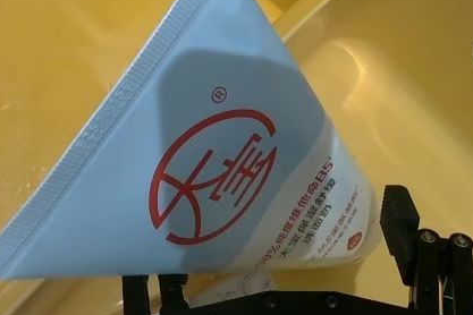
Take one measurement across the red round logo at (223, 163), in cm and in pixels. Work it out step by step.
Physical size ≈ 3.9 cm
Endpoints: (159, 227), (268, 119)
Size in the image = √((268 - 159)² + (227 - 119)²) = 153 px
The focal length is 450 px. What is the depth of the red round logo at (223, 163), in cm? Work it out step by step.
Depth = focal length · physical size / size in the image = 450 · 3.9 / 153 = 11.5 cm
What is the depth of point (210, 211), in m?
0.12
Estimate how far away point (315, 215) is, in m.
0.15
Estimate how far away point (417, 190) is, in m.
0.27
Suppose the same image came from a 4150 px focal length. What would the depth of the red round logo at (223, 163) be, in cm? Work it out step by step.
Depth = focal length · physical size / size in the image = 4150 · 3.9 / 153 = 105.8 cm
